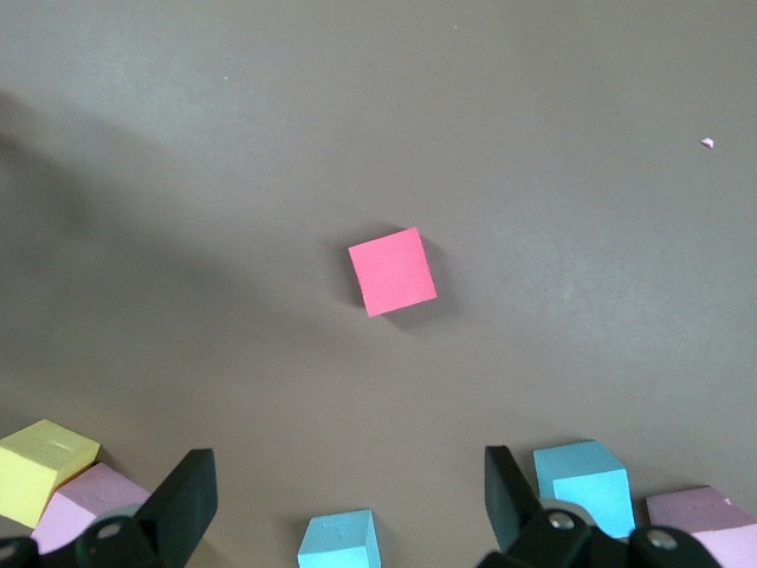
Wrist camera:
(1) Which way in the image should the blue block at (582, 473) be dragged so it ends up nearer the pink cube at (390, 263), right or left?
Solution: Left
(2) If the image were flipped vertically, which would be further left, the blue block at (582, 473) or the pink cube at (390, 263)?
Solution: The pink cube
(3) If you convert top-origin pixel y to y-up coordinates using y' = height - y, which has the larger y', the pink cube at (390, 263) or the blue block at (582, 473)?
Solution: The pink cube
